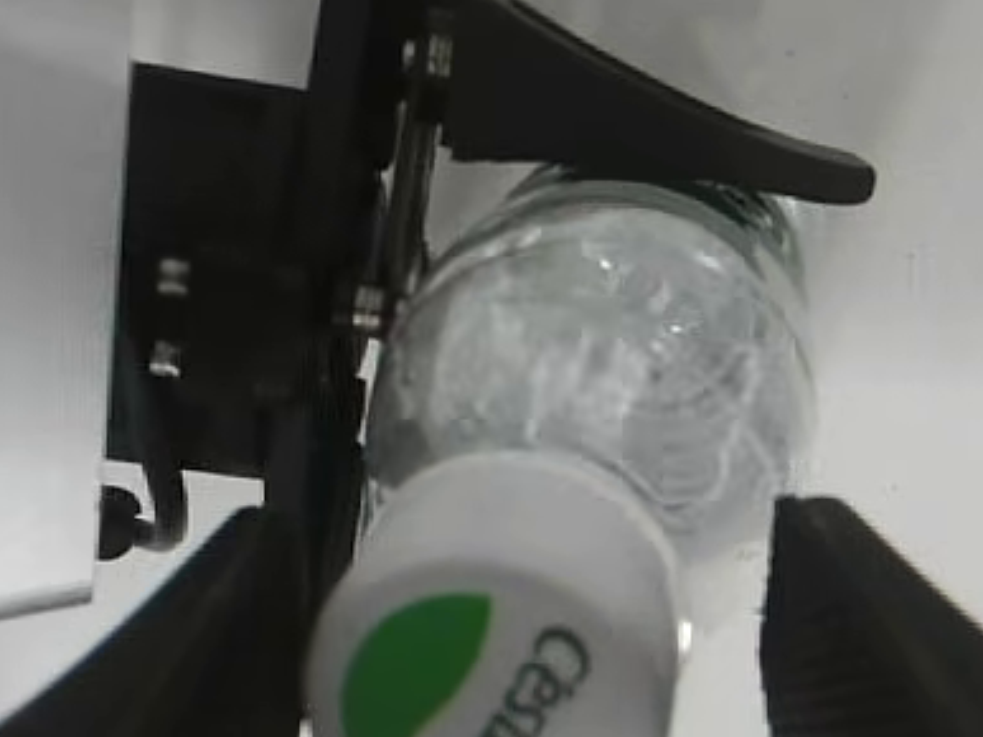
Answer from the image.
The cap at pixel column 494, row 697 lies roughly 33 mm from the fingertips.
